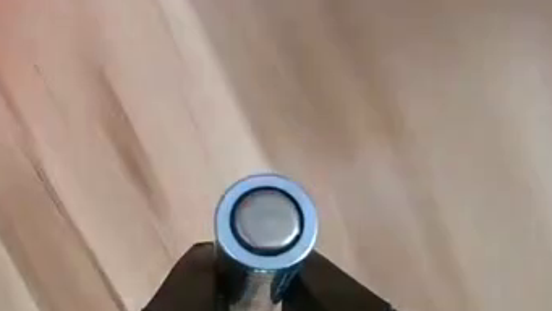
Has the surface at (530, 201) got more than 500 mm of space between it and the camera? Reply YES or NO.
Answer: NO
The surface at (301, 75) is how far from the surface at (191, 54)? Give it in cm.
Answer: about 4.2 cm
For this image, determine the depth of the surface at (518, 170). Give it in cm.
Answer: about 19.6 cm
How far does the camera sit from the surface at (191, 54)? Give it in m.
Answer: about 0.197 m
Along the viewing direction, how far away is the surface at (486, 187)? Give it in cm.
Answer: about 19.8 cm
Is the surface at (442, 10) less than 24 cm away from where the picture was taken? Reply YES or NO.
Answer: YES
